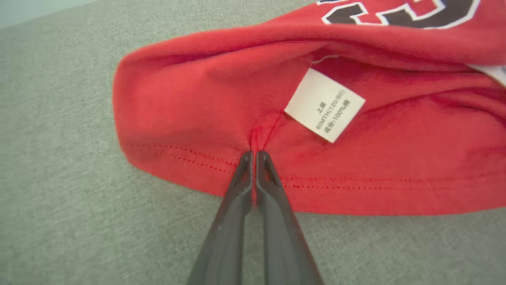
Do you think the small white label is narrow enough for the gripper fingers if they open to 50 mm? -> yep
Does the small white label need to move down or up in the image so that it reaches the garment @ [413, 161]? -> down
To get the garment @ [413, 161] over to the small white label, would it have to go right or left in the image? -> left
